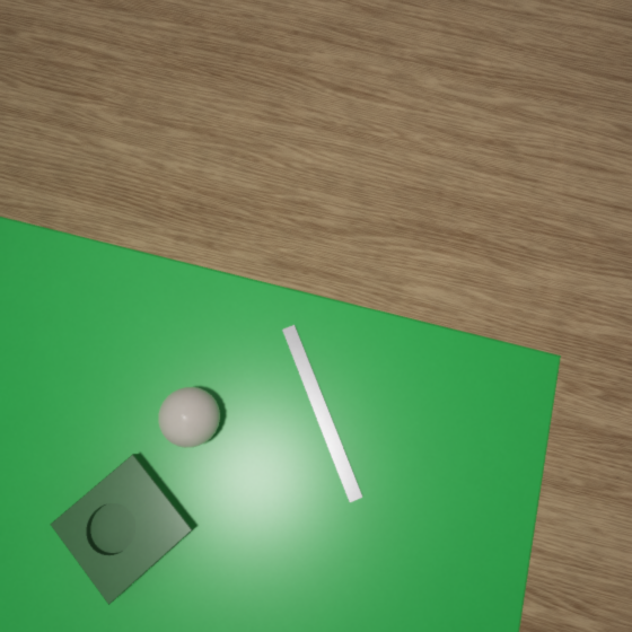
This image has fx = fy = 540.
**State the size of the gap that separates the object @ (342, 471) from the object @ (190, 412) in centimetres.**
6

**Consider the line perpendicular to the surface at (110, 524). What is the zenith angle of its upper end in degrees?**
0

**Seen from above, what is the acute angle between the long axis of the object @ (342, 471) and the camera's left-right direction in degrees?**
68

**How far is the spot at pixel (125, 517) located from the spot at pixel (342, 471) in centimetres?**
15

